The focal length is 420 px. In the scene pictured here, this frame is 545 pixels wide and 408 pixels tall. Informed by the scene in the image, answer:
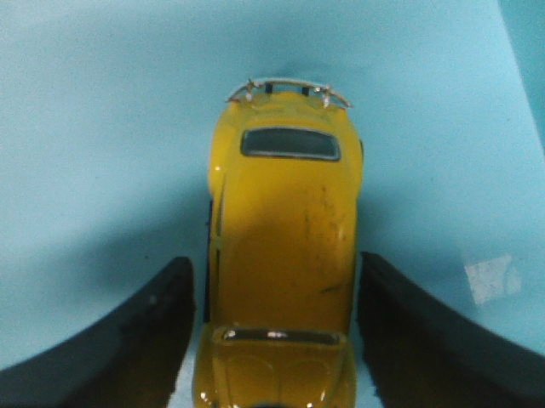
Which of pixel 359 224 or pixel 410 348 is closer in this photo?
pixel 410 348

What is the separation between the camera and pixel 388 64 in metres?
0.15

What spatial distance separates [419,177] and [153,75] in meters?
0.10

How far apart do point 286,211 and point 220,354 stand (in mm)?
37

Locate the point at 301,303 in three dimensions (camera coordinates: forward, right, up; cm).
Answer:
(10.1, 0.7, -2.8)

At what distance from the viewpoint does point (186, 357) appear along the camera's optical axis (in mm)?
135

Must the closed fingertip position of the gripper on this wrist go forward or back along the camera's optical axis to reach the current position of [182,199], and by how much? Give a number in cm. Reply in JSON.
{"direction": "forward", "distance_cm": 2.6}

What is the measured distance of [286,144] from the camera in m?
0.11

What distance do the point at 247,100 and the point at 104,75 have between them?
5.8 centimetres

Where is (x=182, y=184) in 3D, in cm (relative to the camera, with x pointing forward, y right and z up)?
(14.3, -3.1, 0.1)

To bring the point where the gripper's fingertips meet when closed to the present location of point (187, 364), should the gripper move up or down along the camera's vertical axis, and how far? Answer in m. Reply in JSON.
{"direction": "down", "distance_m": 0.023}

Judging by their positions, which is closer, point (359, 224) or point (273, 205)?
point (273, 205)

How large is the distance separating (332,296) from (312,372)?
0.058ft

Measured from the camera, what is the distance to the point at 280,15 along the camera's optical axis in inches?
5.74

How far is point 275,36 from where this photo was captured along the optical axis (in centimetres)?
14.5

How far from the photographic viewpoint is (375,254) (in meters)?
0.13

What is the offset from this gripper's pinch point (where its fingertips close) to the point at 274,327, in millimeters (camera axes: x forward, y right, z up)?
(-16, 1, 0)

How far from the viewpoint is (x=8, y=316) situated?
140 millimetres

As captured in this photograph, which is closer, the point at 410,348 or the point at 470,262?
the point at 410,348

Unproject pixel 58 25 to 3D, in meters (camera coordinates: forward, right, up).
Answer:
(0.142, -0.072, 0.054)

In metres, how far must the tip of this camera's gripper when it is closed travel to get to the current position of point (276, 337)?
0.02

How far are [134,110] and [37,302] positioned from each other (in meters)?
0.07

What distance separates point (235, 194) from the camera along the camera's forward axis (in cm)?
10.5

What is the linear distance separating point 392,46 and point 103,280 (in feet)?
0.41

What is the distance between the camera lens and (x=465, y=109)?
0.15 meters
